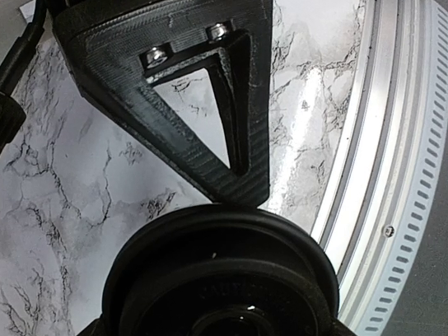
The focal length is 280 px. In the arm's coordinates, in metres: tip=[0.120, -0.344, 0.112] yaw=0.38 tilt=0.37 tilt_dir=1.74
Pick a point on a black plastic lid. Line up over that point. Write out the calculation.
Black plastic lid: at (222, 267)
Where the gripper would land: (213, 334)
Offset right in the image ≈ 0.002 m
Offset up in the image ≈ 0.034 m
Image right, in the arm's axes = (cos(yaw), sin(yaw)) = (cos(0.38), sin(0.38)) = (0.929, 0.371)
Image up, in the arm's axes = (-sin(yaw), cos(yaw)) = (-0.371, 0.929)
Move = offset right × image right + offset up × image up = 0.002 × (0.929, 0.371) + 0.034 × (-0.371, 0.929) = (-0.011, 0.032) m
New position = tip + move = (0.120, -0.344) + (-0.011, 0.032) = (0.109, -0.312) m
Distance to move = √((-0.011)² + 0.032²) = 0.034 m
Already lined up (within 0.02 m)? 0.034 ≥ 0.02, so no
